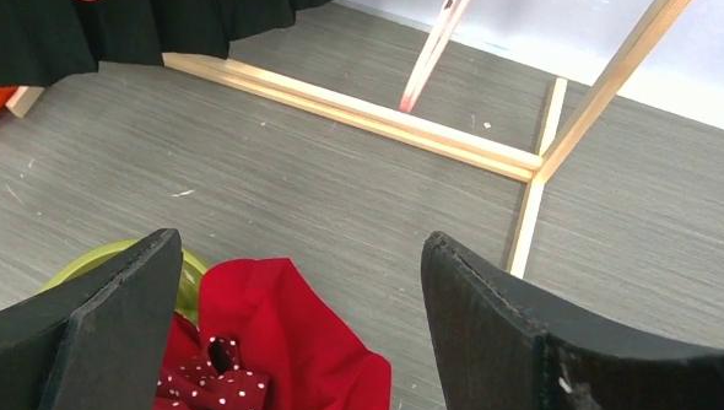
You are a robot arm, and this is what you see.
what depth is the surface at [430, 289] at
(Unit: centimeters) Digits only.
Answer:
14.4
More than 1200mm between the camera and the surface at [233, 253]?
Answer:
No
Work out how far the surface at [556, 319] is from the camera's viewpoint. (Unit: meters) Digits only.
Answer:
0.087
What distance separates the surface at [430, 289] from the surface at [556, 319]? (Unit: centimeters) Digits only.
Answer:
5.8
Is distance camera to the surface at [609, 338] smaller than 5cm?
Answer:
No
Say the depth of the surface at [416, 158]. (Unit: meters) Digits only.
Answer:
0.612
